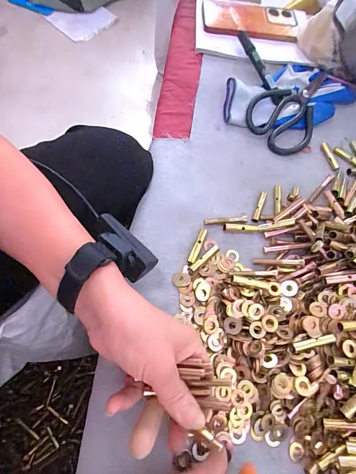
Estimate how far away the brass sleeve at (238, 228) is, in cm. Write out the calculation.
Endpoints: (223, 227), (257, 228)
Actual size ≈ 4.2 cm
Size in pixels = √((257 - 223)² + (228 - 227)²) = 34 px
Focal length ≈ 300 px
Depth = focal length × actual size / size in pixels = 300 × 4.2 / 34 = 37.1 cm
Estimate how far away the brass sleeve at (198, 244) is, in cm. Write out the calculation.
Endpoints: (205, 228), (189, 265)
Actual size ≈ 4.5 cm
Size in pixels = √((205 - 189)² + (265 - 228)²) = 40 px
Depth = focal length × actual size / size in pixels = 300 × 4.5 / 40 = 33.8 cm
